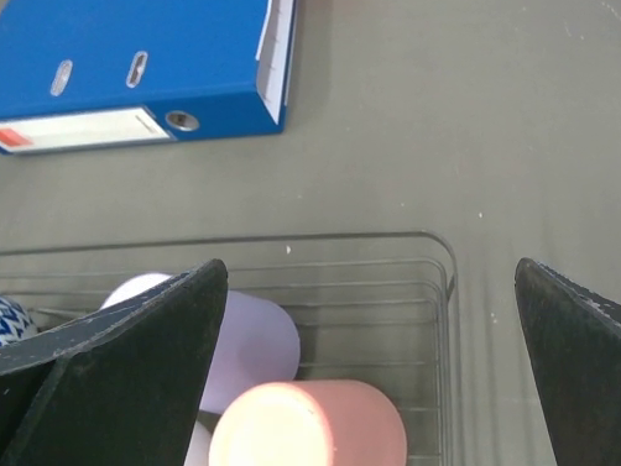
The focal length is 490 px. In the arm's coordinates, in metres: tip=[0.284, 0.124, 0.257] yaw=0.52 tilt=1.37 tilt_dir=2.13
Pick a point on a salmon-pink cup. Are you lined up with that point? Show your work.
Salmon-pink cup: pixel (306, 436)
Where the gripper would land if it went straight down: (436, 381)
Offset right in the image ~ -0.049 m
Offset up in the image ~ -0.043 m
Image right, in the arm's axes = (cos(yaw), sin(yaw)) = (cos(0.52), sin(0.52)) = (0.868, 0.497)
Image up, in the arm's axes = (-sin(yaw), cos(yaw)) = (-0.497, 0.868)
Move = offset right * image right + offset up * image up = -0.049 * (0.868, 0.497) + (-0.043) * (-0.497, 0.868) = (-0.021, -0.062) m
New position = tip + move = (0.284, 0.124) + (-0.021, -0.062) = (0.263, 0.062) m
Distance to move = sqrt((-0.021)**2 + (-0.062)**2) = 0.065 m
Lined up (within 0.02 m)? 0.065 >= 0.02, so no
